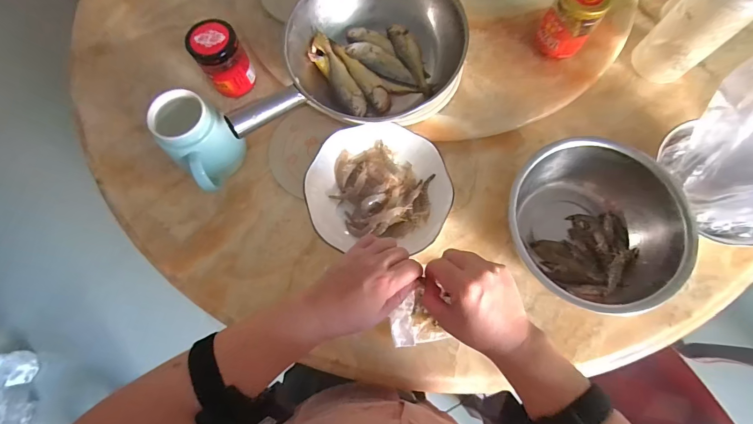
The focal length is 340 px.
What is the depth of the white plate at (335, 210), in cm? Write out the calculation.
Edges: (303, 188), (453, 189)
True size ≈ 21.0 cm
Apparent size = sqrt((453 - 303)^2 + (189 - 188)^2) = 150 px
Depth = focal length * true size / apparent size = 340 * 21.0 / 150 = 47.6 cm
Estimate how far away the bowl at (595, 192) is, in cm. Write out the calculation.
Edges: (509, 226), (696, 226)
True size ≈ 24.1 cm
Apparent size = 696 - 509 = 187 px
Depth = focal length * true size / apparent size = 340 * 24.1 / 187 = 43.8 cm
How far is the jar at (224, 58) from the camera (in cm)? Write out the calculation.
Edges: (196, 23), (248, 92)
True size ≈ 12.8 cm
Apparent size = sqrt((248 - 196)^2 + (92 - 23)^2) = 86 px
Depth = focal length * true size / apparent size = 340 * 12.8 / 86 = 50.6 cm
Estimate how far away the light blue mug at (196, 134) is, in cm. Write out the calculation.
Edges: (157, 95), (233, 173)
True size ≈ 14.5 cm
Apparent size = sqrt((233 - 157)^2 + (173 - 95)^2) = 109 px
Depth = focal length * true size / apparent size = 340 * 14.5 / 109 = 45.2 cm
